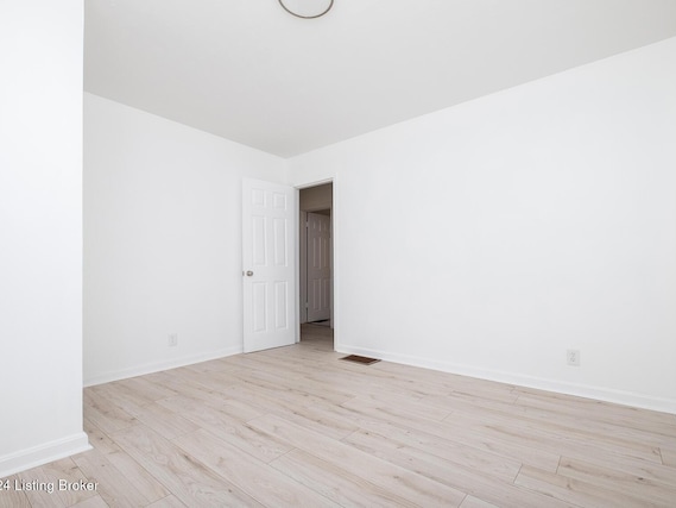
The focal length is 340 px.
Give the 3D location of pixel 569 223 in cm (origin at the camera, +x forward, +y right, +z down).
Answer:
(259, 178, -24)

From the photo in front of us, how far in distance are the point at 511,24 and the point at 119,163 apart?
337cm

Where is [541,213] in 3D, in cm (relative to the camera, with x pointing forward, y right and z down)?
(273, 164, -33)

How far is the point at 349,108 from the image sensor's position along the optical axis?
3.32 metres

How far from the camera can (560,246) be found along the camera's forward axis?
2634 mm

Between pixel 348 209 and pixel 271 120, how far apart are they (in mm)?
1274

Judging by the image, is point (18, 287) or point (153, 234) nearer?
point (18, 287)

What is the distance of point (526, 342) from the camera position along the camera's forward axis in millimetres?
2778

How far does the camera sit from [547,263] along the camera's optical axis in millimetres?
2692

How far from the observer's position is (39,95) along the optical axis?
186 cm

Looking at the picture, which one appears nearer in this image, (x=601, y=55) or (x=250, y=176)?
(x=601, y=55)

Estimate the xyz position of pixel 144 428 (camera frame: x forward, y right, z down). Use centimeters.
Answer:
(217, -120, 108)

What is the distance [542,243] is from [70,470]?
10.9ft

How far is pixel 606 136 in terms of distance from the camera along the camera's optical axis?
2458mm

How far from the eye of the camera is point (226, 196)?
13.4 feet

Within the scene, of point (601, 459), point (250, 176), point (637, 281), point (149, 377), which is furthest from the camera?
point (250, 176)

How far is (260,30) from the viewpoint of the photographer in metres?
2.24

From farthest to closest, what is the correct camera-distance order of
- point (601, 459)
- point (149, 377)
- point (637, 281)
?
point (149, 377), point (637, 281), point (601, 459)

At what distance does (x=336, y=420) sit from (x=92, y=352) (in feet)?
7.41

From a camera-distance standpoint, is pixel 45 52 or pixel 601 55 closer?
pixel 45 52

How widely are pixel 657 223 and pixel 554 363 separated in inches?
48.2

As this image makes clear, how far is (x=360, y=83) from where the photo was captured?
287cm

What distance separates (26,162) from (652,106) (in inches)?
151
